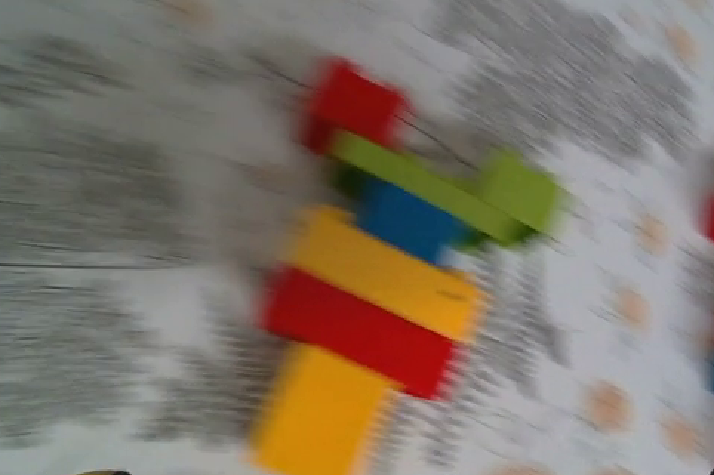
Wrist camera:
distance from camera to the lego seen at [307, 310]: 177 millimeters
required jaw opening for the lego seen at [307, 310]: 18 millimeters
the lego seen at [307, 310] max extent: 60 millimeters
